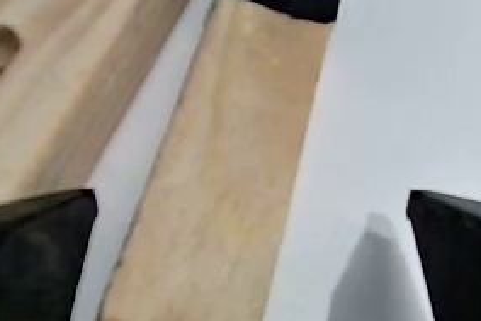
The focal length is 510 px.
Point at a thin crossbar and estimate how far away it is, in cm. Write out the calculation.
Pixel: (228, 231)
Endpoints: (129, 232), (274, 267)
Span in pixels = sqrt((274 - 129)**2 + (267 - 232)**2) = 149 px
Physical span ~ 2.6 cm
Depth = focal length * physical span / span in pixels = 510 * 2.6 / 149 = 8.9 cm
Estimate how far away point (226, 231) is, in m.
0.09
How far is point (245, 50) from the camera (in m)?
0.11
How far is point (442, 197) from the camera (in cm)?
9.1
